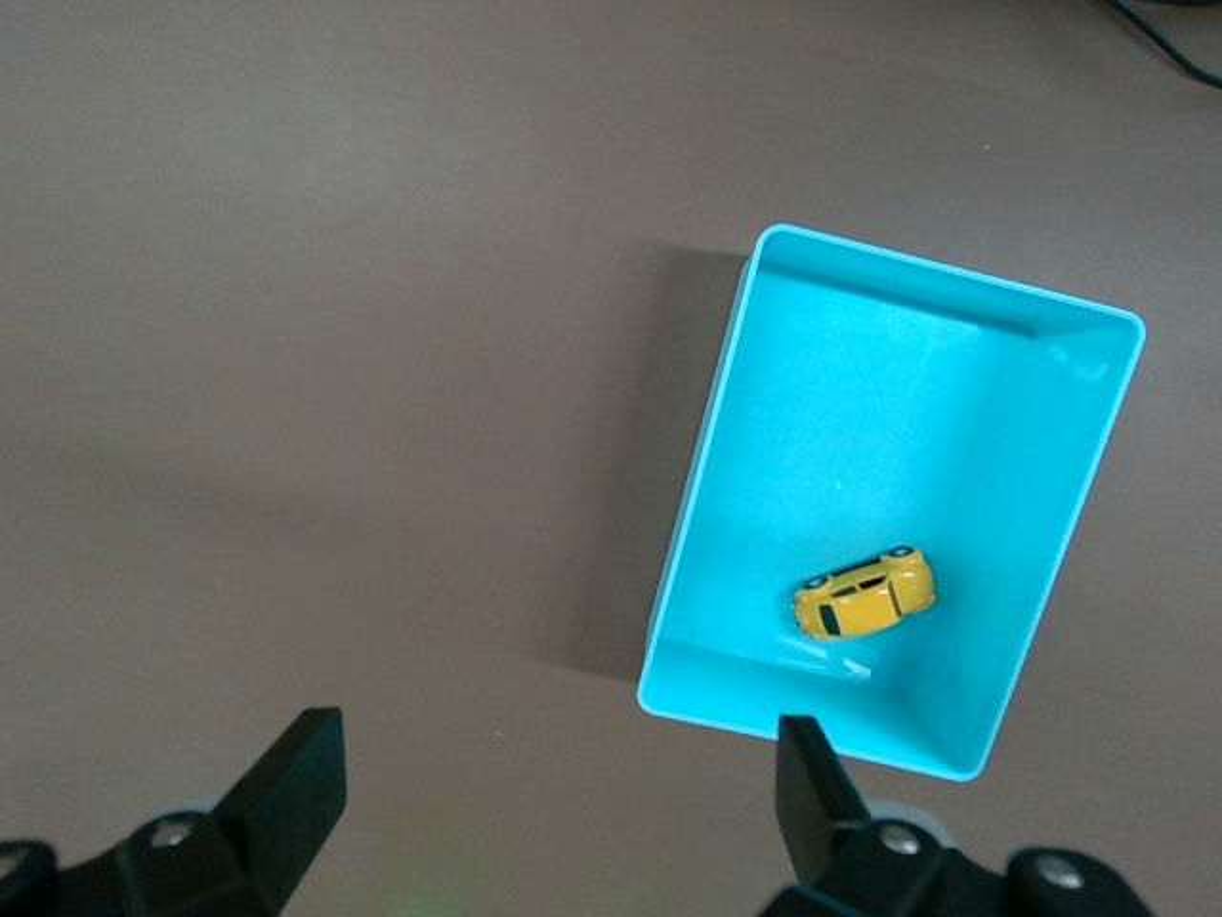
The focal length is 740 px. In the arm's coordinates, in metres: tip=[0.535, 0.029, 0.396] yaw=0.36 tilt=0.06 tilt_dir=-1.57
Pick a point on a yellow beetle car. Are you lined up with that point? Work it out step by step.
Yellow beetle car: at (867, 597)
Where the gripper would land: (607, 448)
Offset right in the picture ≈ 0.192 m
Offset up in the picture ≈ -0.106 m
Picture right, in the arm's axes = (cos(yaw), sin(yaw)) = (cos(0.36), sin(0.36)) = (0.936, 0.352)
Picture up, in the arm's axes = (-sin(yaw), cos(yaw)) = (-0.352, 0.936)
Move = offset right · picture right + offset up · picture up = 0.192 · (0.936, 0.352) + (-0.106) · (-0.352, 0.936) = (0.217, -0.032) m
Target = tip + move = (0.535, 0.029) + (0.217, -0.032) = (0.752, -0.003) m
Distance to move = √(0.217² + (-0.032)²) = 0.219 m
Lined up (within 0.02 m)? 0.219 ≥ 0.02, so no
